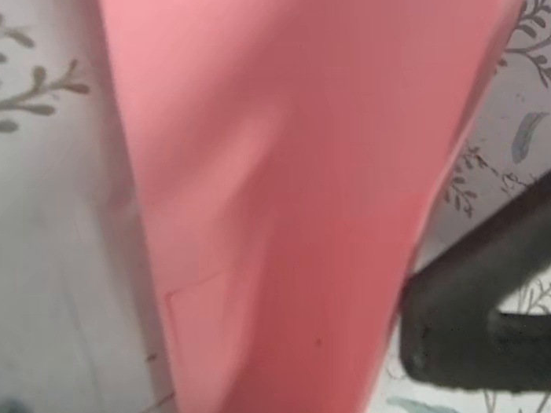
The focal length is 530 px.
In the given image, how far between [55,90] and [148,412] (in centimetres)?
5.2

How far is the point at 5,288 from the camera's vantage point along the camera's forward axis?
84mm

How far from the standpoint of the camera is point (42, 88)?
8.9 centimetres

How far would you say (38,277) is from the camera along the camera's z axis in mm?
86

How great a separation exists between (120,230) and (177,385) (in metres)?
0.03

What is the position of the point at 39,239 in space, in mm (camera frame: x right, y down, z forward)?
(-36, 5, 87)

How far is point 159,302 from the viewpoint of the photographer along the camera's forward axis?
94mm

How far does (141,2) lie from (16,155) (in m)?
0.03

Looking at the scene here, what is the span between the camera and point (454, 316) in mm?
74

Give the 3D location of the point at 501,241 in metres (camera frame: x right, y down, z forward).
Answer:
(0.032, 0.005, 0.072)

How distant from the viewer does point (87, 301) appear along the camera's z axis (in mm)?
89

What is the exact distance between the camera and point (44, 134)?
8.9cm

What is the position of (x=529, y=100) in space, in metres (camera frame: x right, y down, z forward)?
(0.077, -0.030, 0.152)

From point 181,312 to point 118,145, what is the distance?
0.03m

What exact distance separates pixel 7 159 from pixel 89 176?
0.039 feet

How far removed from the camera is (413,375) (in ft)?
0.25

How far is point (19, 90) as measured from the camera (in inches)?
3.46
